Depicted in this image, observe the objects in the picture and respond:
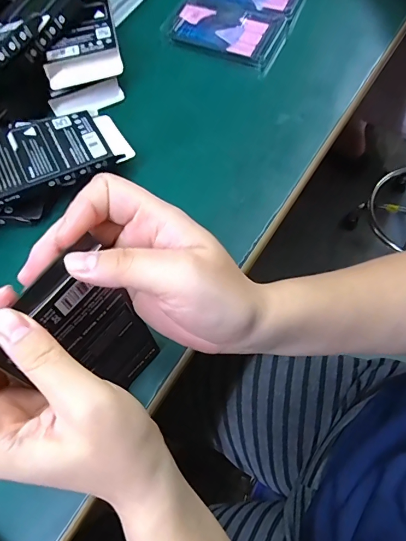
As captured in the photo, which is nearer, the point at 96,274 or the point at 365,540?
the point at 96,274

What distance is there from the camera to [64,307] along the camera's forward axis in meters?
0.200

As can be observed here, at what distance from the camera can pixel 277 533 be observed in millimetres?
422

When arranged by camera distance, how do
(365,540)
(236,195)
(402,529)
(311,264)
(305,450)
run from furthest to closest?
1. (311,264)
2. (305,450)
3. (236,195)
4. (365,540)
5. (402,529)

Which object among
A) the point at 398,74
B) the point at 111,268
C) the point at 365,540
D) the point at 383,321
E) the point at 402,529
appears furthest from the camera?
the point at 398,74

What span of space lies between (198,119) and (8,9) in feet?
0.846

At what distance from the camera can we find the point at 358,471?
269mm

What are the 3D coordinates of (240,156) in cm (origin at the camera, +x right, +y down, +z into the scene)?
(3.7, -10.9, 39.7)

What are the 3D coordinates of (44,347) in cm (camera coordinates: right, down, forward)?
(-7.1, 3.5, 17.0)

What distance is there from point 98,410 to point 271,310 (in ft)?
0.365

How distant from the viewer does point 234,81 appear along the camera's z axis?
0.448 metres

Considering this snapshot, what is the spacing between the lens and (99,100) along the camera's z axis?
0.441 m

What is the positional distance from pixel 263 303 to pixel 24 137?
291 millimetres

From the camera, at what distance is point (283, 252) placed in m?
1.144

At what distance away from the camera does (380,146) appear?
118.3 centimetres

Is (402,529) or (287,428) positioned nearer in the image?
(402,529)

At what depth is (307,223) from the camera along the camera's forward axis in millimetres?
1159

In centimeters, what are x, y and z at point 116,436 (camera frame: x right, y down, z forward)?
(-3.9, 7.6, 16.6)

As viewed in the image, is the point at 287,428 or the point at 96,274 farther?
the point at 287,428

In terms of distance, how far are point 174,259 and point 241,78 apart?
1.097 feet

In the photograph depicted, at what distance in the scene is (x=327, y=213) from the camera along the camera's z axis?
45.45 inches

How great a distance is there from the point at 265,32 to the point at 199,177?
0.666 feet

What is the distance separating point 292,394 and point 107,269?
0.347 metres
